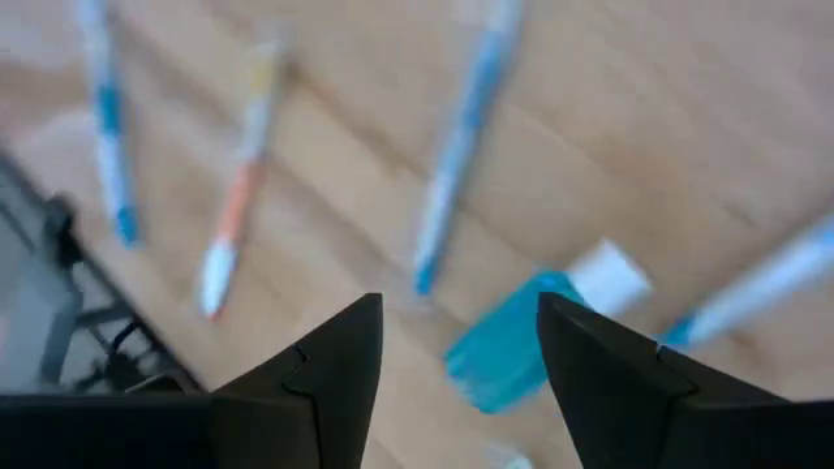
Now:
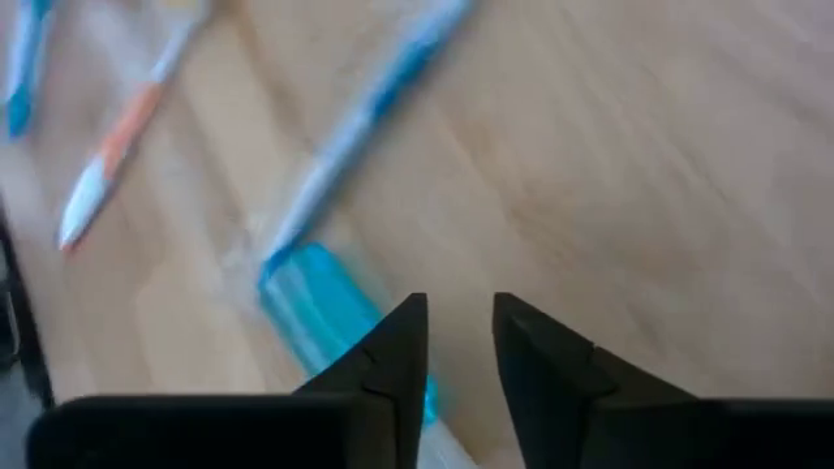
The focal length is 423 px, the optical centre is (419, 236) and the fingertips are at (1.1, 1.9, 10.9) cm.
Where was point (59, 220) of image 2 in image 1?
[199, 297]
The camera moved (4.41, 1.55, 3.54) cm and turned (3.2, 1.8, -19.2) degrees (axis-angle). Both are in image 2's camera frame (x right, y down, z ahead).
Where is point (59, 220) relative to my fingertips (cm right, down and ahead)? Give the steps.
Same point in image 1: (199, 297)
Lens distortion: small
With the camera's turn undone = (199, 297) rotated by (-3.2, -1.8, 19.2) degrees = (169, 242)
Parallax in x = 169 − 59 = 110 px
Pixels from centre = 169 − 419 = -250 px
Depth = (focal length × move right − pixels from centre × move ahead) / parallax = (423 × 4.41 − (-250) × 3.54) / 110 = (1865.43 − (-885)) / 110 = 2750.43 / 110 = 25.0 cm
Right of the camera ≈ -21.6 cm
Down from the camera ≈ -1.0 cm
From the fingertips = (right, down, depth) − fingertips = (-21.6, -1.0, 25.0) − (1.1, 1.9, 10.9) = (-22.7, -2.9, 14.1) cm
Between the fingers? no
